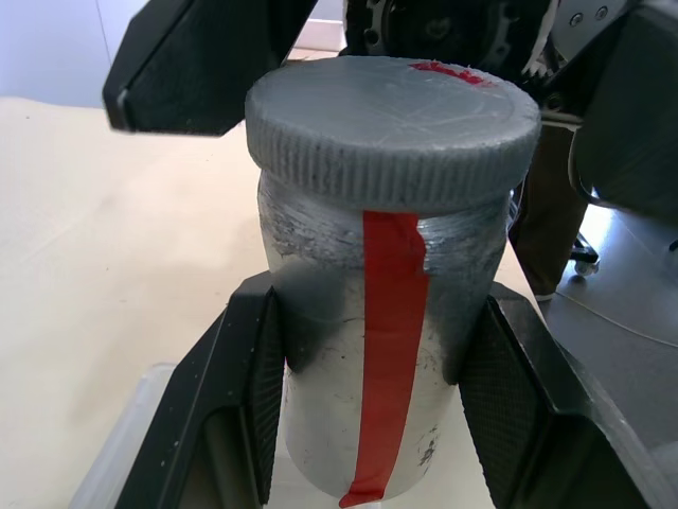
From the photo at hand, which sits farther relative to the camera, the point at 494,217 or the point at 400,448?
the point at 400,448

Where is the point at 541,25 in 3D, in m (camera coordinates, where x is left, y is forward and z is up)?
(-0.040, 0.083, 0.046)

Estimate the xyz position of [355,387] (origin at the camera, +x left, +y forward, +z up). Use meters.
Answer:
(-0.003, 0.076, -0.024)

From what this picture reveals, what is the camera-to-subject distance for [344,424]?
83mm

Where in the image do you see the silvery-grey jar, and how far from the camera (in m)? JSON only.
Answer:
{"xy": [372, 350], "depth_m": 0.070}

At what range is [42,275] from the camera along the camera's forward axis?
1.037 feet

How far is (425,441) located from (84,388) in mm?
213

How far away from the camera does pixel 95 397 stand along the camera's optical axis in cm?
22.3

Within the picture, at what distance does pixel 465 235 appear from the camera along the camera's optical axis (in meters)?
0.06

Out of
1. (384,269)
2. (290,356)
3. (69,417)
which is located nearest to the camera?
(384,269)

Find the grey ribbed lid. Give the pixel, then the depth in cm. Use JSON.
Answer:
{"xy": [391, 117], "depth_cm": 6.1}

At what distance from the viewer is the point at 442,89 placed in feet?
0.24

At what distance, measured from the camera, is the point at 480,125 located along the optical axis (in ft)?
0.20

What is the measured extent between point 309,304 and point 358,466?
4.2 cm

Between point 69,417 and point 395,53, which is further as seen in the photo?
point 69,417

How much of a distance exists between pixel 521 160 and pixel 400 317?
29 millimetres

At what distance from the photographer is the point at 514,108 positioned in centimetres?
6.8

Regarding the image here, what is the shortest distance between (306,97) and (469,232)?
3.3 centimetres

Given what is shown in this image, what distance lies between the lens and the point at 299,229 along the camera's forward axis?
64mm
